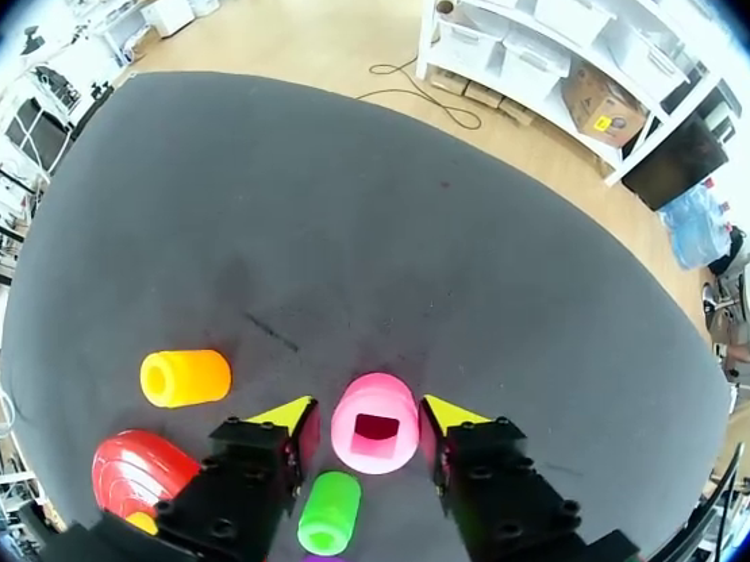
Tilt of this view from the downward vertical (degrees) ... 14
